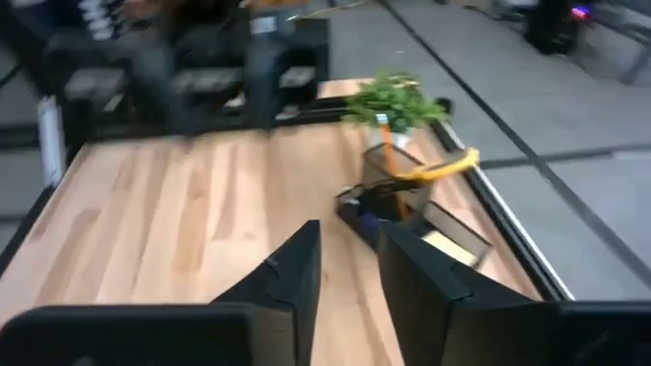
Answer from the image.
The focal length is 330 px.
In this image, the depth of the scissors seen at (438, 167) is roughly 41.3cm.
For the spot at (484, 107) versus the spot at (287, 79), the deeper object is the spot at (484, 107).
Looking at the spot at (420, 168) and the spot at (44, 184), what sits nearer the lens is the spot at (420, 168).
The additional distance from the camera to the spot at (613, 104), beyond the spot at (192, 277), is 186.0cm.
